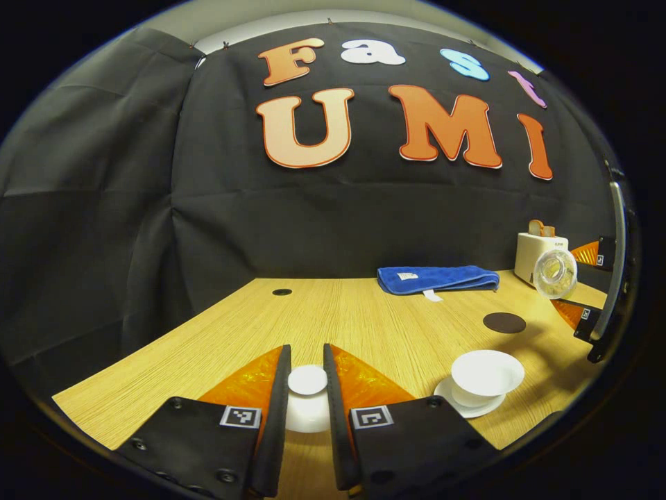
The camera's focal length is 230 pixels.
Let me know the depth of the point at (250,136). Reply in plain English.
Maybe 23.4 inches.
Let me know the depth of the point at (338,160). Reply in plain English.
Maybe 23.8 inches.
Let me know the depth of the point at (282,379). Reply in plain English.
Maybe 3.9 inches.
